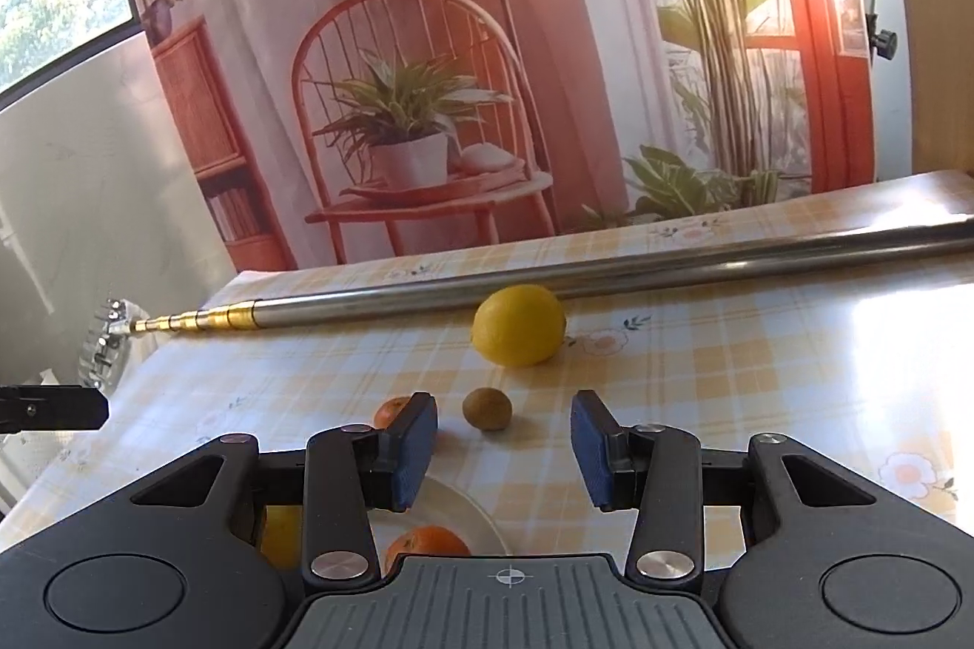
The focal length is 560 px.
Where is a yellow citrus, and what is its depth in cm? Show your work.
Position in the image: (519, 325)
Edge pixels: (472, 326), (565, 326)
Size in the image = 565 − 472 = 93 px
True size ≈ 6.0 cm
Distance from the camera = focal length × true size / size in the image = 560 × 6.0 / 93 = 36.1 cm
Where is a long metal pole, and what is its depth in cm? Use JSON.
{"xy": [844, 249], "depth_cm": 34.7}
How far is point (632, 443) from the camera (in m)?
0.103
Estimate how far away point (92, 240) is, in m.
1.112
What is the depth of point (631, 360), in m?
0.344
